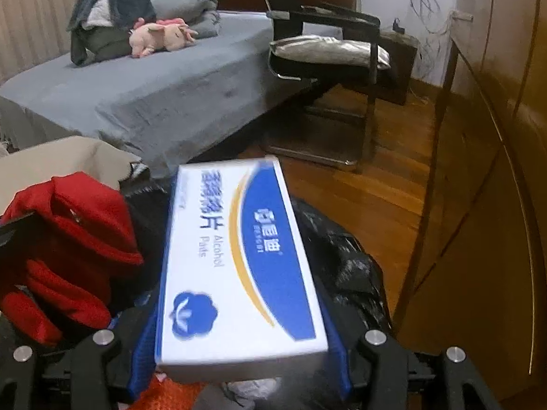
Edge to edge, the white-and-blue box @ <237, 306> spans 5 cm.
From the camera's viewpoint, the closer of the pink plush toy @ <172, 34> and the red cloth @ <86, 246> is the red cloth.
Measured from the camera, the white-and-blue box @ <237, 306> is 9 cm away.
